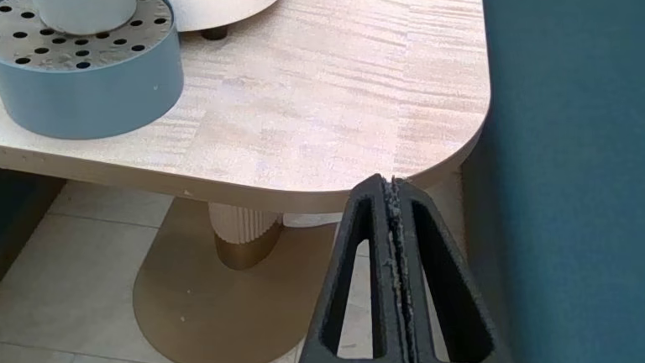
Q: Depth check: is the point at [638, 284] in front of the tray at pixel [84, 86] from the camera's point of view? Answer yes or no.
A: No.
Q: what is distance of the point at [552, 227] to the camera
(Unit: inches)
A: 28.7 in.
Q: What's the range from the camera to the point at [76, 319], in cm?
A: 101.1 cm.
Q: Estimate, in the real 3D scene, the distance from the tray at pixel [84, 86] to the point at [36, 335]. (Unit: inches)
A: 33.3 in.
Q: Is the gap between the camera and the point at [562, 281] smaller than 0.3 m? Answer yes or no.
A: No.
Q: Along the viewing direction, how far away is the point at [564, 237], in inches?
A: 28.2 in.
